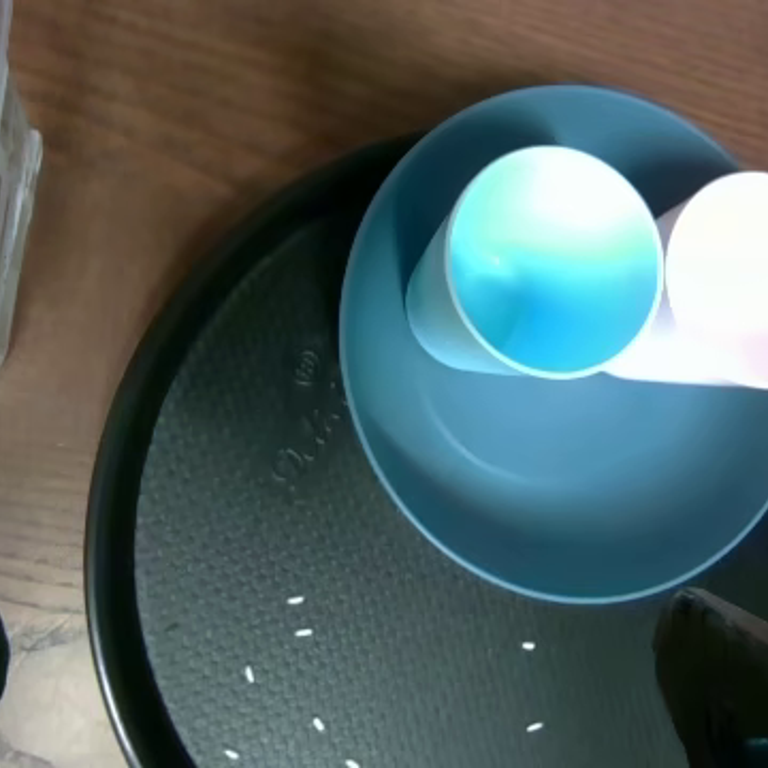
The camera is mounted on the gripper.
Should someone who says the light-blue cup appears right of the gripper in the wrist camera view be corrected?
no
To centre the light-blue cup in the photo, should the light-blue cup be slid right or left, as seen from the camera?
left
